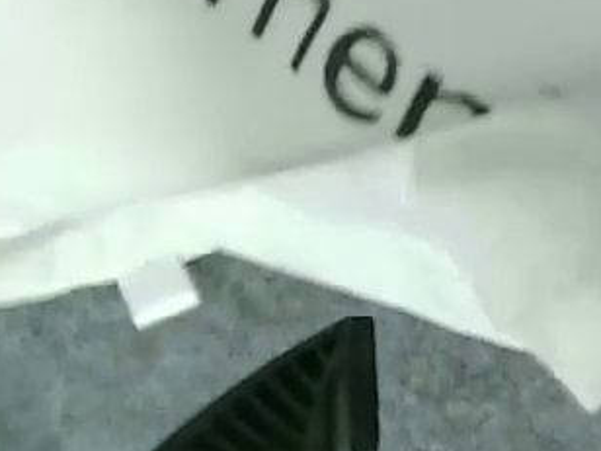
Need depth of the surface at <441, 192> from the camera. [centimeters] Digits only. 16.1
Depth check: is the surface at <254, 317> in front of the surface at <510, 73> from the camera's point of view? No
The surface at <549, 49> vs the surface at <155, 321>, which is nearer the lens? surface at <549, 49>
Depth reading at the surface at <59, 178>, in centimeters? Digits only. 17.2
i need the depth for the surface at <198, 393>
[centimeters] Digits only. 19.3
